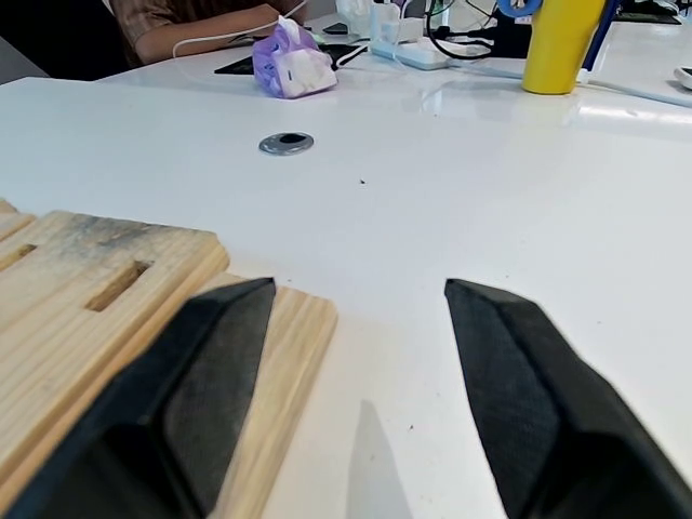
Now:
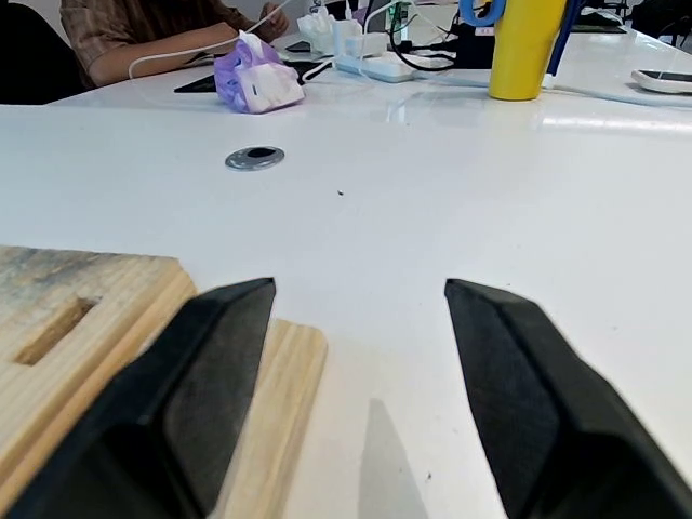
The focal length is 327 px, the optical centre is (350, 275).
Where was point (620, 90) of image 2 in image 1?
[659, 88]
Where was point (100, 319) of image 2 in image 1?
[152, 279]
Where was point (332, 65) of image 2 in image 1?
[367, 49]
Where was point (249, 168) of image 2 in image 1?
[280, 153]
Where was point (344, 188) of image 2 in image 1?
[366, 177]
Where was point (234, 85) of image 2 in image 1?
[270, 70]
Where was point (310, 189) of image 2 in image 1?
[335, 176]
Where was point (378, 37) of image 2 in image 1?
[415, 22]
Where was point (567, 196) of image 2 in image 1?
[581, 195]
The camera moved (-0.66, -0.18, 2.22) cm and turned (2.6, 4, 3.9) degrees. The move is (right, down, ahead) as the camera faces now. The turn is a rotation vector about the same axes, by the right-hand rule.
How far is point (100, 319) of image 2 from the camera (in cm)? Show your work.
Match in image 1: (152, 279)
Lens distortion: small
Without the rotation = (152, 279) rotated by (-2.6, -4, -3.9) degrees = (120, 309)
Disparity in x = 120 - 100 = 20 px
Pixels from centre = 120 - 350 = -230 px
Depth = (focal length * move right - pixels from centre * move ahead) / disparity = (327 * (-0.66) - (-230) * 2.22) / 20 = (-215.82 - (-510.6)) / 20 = 294.78 / 20 = 14.7 cm
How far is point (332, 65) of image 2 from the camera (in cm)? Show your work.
Match in image 1: (367, 49)
Lens distortion: small
Without the rotation = (367, 49) rotated by (-2.6, -4, -3.9) degrees = (330, 70)
Disparity in y = 70 - 65 = 5 px, too small to triangulate
Depth by eye: about 74.1 cm
